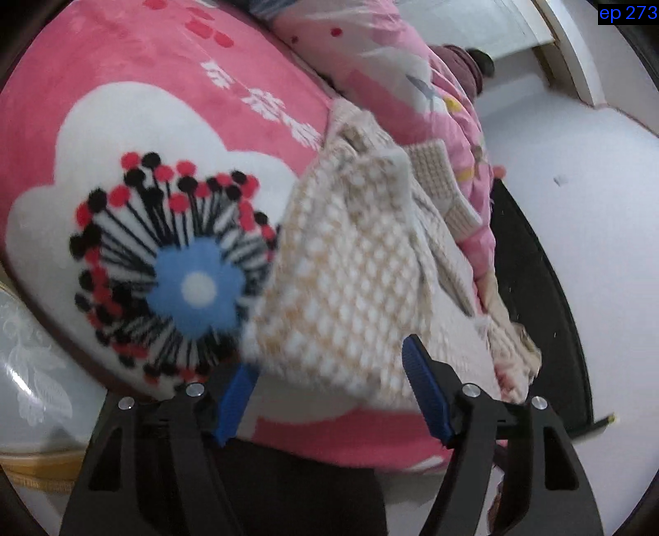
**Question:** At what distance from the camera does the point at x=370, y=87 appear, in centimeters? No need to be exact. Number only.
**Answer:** 40

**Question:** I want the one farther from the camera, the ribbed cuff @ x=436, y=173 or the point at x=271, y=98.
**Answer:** ribbed cuff @ x=436, y=173

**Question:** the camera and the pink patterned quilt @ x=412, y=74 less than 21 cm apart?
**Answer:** nope

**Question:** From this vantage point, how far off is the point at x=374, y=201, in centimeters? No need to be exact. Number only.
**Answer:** 18

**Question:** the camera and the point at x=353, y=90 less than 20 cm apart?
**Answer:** nope

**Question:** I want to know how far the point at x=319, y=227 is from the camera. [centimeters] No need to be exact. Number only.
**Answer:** 14

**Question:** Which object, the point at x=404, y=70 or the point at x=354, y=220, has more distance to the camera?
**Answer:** point at x=404, y=70

